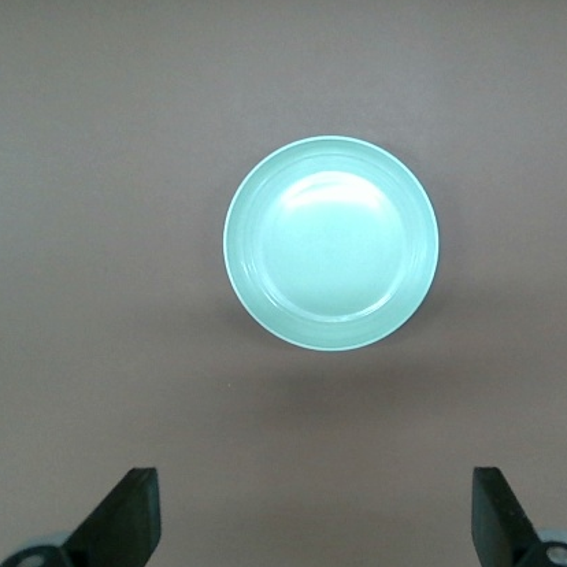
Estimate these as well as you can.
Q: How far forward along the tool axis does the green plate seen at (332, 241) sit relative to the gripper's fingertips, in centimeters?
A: 34.9 cm.
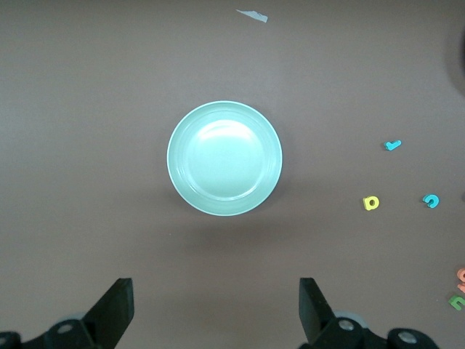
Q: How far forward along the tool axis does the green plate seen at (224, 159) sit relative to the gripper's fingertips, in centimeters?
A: 34.4 cm.
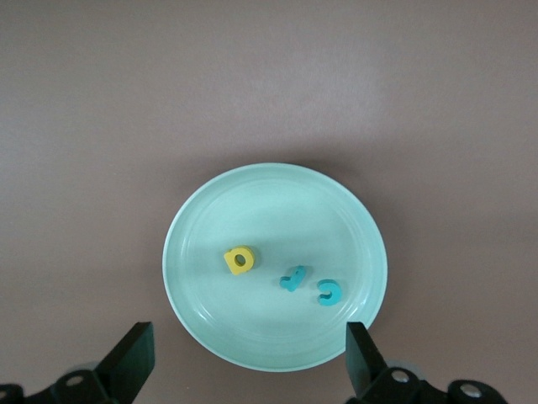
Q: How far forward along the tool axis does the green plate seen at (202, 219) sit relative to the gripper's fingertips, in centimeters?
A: 13.2 cm.
